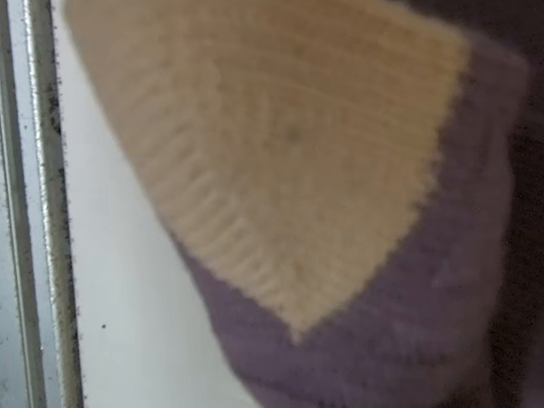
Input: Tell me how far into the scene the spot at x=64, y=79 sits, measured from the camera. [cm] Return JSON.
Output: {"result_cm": 15.3}
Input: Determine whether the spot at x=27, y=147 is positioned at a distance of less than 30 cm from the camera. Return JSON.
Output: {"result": true}
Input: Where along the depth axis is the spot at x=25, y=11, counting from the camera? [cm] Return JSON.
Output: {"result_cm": 15.1}
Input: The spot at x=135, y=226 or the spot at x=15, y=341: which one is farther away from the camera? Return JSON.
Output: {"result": "spot at x=15, y=341"}
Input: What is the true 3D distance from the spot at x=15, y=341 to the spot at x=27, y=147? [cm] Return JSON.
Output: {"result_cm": 6.8}
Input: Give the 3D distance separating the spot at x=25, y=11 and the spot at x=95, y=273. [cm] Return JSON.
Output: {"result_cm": 7.4}
